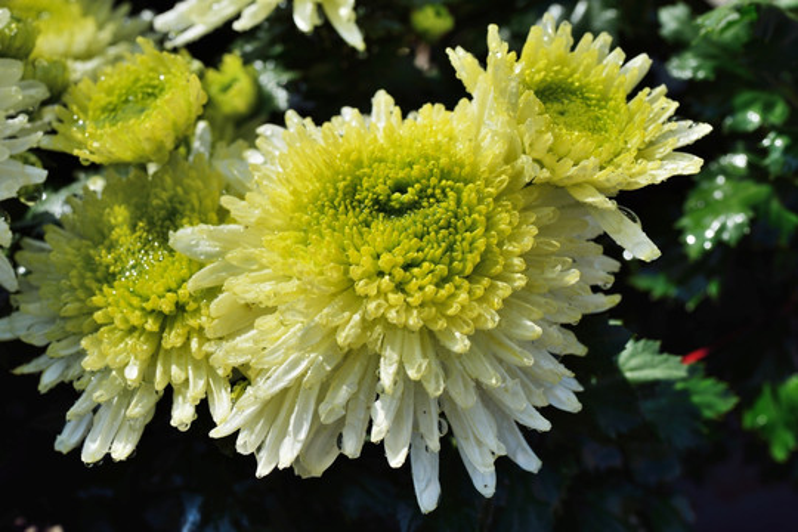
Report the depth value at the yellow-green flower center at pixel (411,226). 0.283m.
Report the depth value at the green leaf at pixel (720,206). 0.406m.
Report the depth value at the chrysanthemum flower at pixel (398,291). 0.277m.
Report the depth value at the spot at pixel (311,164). 0.288m.
